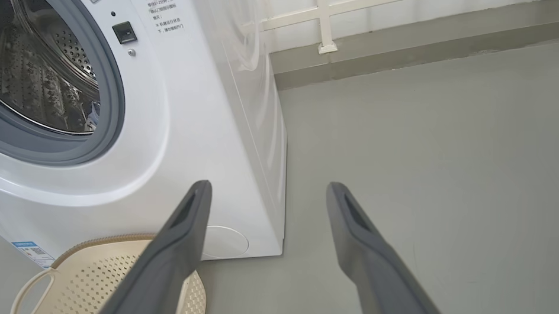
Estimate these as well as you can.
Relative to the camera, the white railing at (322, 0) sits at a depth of 0.933 m.
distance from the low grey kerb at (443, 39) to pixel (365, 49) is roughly 0.236 m
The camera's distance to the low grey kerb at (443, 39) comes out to 0.929 m.
